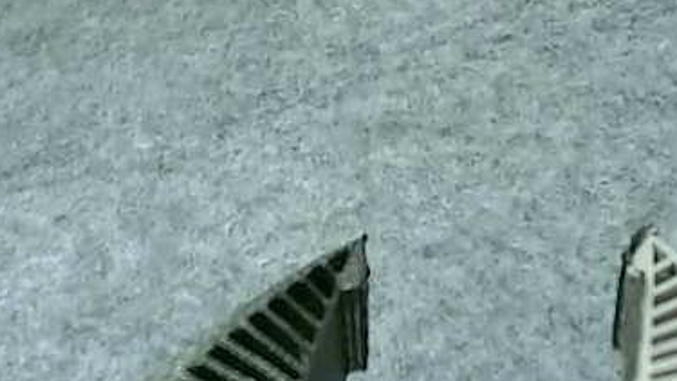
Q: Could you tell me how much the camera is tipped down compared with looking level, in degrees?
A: 59°
